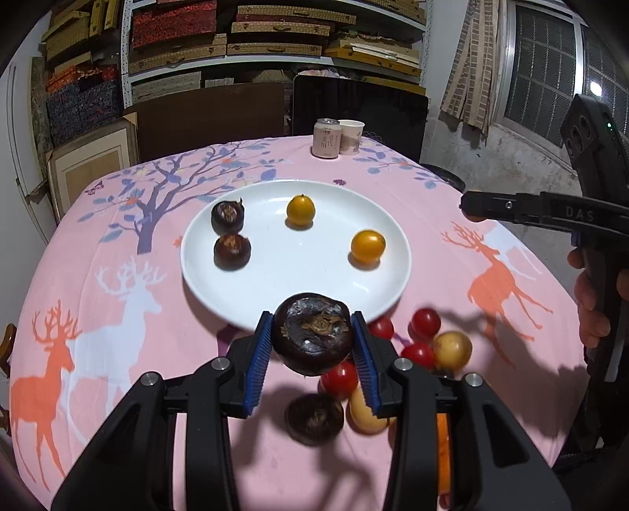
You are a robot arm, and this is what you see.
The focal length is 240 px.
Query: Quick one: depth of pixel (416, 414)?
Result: approximately 5.3 cm
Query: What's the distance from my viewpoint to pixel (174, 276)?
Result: approximately 24.6 cm
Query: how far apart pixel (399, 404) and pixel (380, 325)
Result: approximately 14.0 cm
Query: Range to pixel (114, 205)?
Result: approximately 34.6 cm
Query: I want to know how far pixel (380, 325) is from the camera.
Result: approximately 20.0 cm
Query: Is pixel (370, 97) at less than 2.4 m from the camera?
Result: yes
